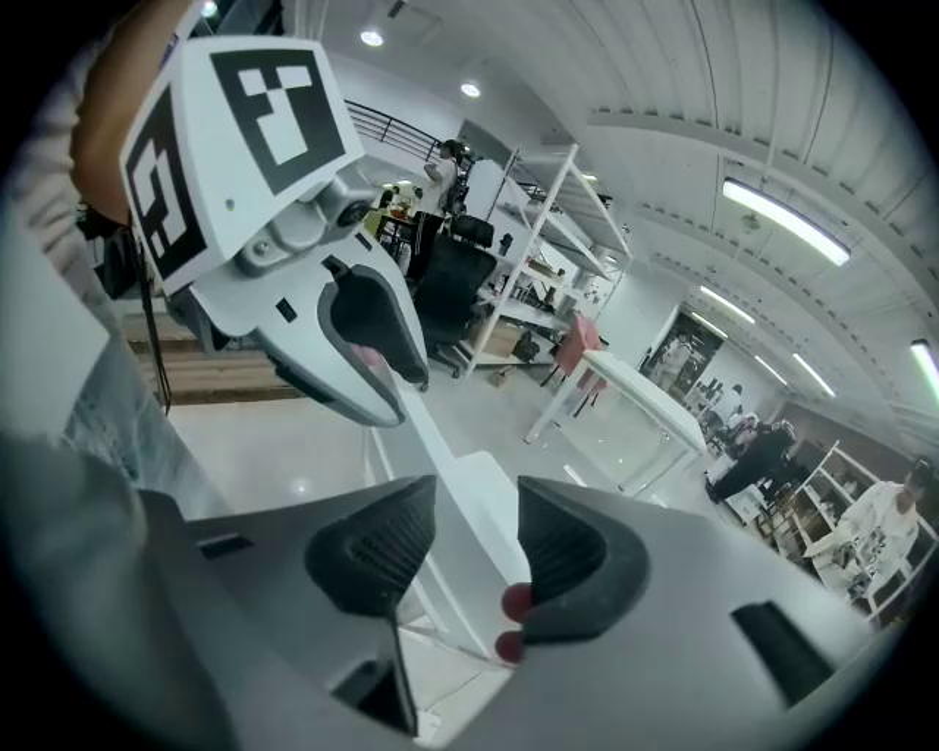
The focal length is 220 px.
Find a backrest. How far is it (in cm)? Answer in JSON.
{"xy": [458, 270], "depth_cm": 164.4}
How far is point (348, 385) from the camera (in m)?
0.102
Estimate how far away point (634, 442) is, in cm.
222.2
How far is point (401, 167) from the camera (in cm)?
515.4
